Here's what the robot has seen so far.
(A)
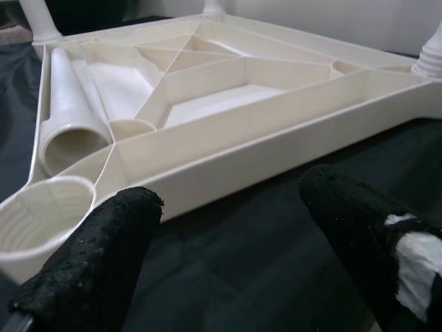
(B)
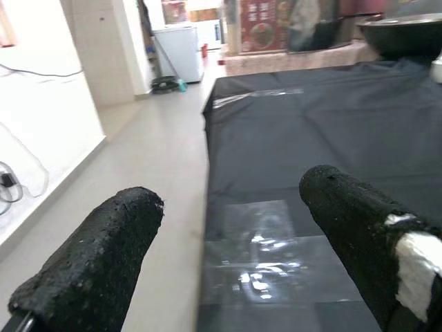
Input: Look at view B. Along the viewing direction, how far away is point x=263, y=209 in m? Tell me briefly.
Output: Roughly 0.254 m from the viewpoint.
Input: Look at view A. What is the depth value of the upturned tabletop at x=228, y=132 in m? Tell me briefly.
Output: Around 0.209 m.
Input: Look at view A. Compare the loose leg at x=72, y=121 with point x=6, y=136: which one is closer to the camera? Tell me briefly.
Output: Going with the loose leg at x=72, y=121.
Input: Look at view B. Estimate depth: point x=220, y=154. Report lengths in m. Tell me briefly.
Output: Approximately 0.356 m.
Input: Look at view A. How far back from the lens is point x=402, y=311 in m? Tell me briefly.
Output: 0.061 m or so.
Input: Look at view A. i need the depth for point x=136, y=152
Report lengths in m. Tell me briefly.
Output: Depth: 0.184 m.
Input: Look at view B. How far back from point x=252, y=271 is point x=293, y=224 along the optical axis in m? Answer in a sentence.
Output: It's 0.035 m farther away.
